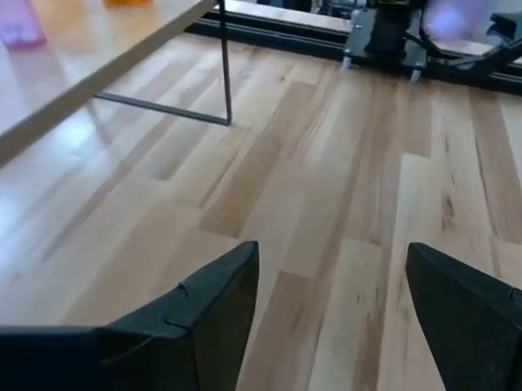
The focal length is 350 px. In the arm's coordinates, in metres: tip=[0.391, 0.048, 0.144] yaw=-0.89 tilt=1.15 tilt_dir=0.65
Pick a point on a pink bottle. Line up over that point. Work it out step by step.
Pink bottle: pixel (24, 34)
Going straight down, the gripper lands: below the image
Error right in the image ≈ -0.185 m
Error up in the image ≈ 0.158 m
Image right, in the arm's axes = (cos(yaw), sin(yaw)) = (cos(-0.89), sin(-0.89)) = (0.629, -0.777)
Image up, in the arm's axes = (-sin(yaw), cos(yaw)) = (0.777, 0.629)
Move = error right * image right + error up * image up = -0.185 * (0.629, -0.777) + 0.158 * (0.777, 0.629) = (0.006, 0.243) m
Goal = tip + move = (0.391, 0.048) + (0.006, 0.243) = (0.397, 0.291) m
Distance to move = sqrt(0.006^2 + 0.243^2) = 0.243 m
Lined up to begin with (within 0.02 m)? 0.243 >= 0.02, so no
